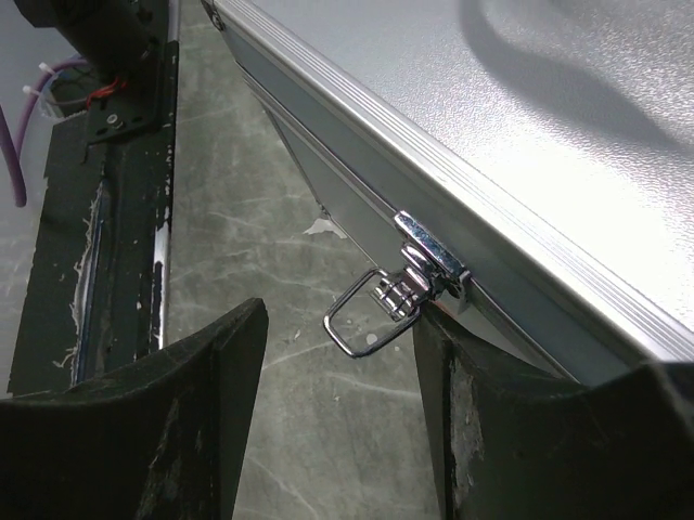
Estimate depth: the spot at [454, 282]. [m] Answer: 0.13 metres
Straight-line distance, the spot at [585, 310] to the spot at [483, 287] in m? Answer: 0.04 metres
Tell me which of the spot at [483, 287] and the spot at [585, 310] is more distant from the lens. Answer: the spot at [483, 287]
